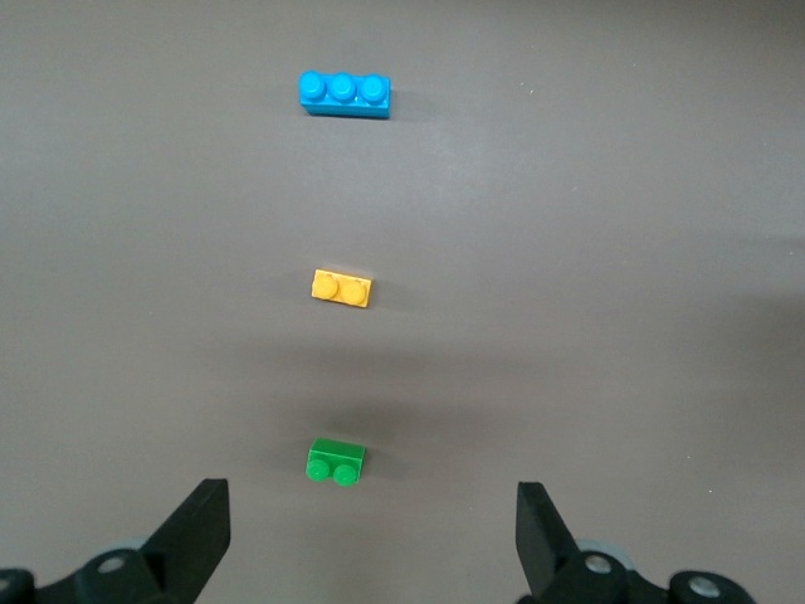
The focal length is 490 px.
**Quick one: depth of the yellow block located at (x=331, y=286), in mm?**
532mm.

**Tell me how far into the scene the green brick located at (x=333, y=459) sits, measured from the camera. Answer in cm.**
56.6cm.

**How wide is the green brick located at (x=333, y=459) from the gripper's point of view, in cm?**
6.1cm.

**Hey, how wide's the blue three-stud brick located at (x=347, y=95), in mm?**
43mm.

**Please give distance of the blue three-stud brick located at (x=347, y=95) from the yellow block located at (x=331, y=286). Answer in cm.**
20.2cm.

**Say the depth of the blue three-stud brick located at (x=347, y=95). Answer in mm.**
510mm.

